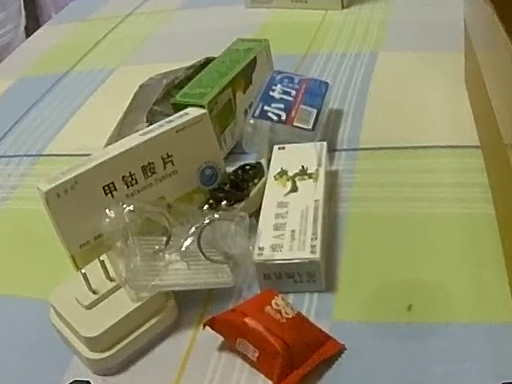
Input: If this photo were rotated a full 360 degrees, would the blue pack end up to the left or right of the white charger plug?
Output: Right
Input: Seen from the camera, is the motion right or left when the hand shifts sideways from where the red snack packet at (274, 335) is to where the white charger plug is?
Output: Left
Input: If you counted objects on each side of the photo's vertical midline, which side's count, right or left, would leave out the white-green medicine box at (131, 192)?
Output: Right
Input: If this photo were rotated 180 degrees, which would then sit nearer the bottom edge, the red snack packet at (274, 335) or the blue pack?
Output: The blue pack
